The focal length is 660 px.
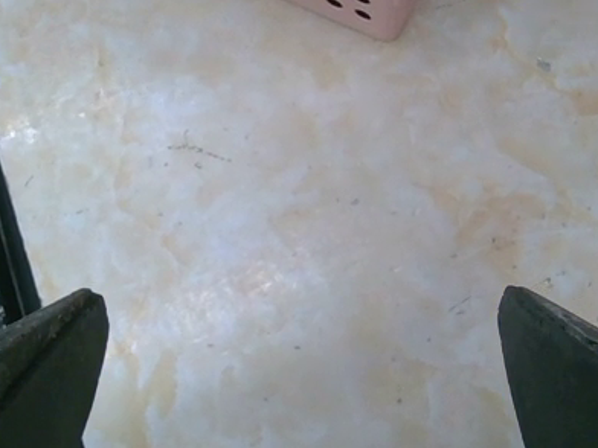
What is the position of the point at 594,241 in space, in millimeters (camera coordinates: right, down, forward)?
(132, 8, 291)

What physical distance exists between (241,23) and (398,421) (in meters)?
0.205

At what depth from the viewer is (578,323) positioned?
4.82 inches

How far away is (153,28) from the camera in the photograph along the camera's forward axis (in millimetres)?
337

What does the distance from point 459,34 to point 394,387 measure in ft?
0.559

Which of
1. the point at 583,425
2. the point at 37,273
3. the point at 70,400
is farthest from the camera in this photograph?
the point at 37,273

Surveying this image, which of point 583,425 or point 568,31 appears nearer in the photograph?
point 583,425

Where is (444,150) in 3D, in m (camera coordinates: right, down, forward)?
(0.068, -0.035, 0.307)

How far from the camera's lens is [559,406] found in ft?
0.373

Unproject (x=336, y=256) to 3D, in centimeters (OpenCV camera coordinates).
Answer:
(1.7, 1.5, 30.4)

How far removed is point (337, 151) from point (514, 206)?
86 millimetres

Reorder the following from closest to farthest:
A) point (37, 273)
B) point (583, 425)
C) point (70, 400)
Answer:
point (583, 425)
point (70, 400)
point (37, 273)

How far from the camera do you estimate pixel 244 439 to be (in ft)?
0.961

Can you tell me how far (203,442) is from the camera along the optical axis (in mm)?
295

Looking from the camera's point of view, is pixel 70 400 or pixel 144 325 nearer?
pixel 70 400

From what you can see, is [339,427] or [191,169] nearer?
[339,427]

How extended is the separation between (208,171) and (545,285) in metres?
0.164

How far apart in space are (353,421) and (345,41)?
0.179m

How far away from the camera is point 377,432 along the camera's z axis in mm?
287

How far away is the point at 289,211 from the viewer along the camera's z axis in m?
0.310

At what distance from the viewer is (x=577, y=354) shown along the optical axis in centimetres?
10.6

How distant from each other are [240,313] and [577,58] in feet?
0.653

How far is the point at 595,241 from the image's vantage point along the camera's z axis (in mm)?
291
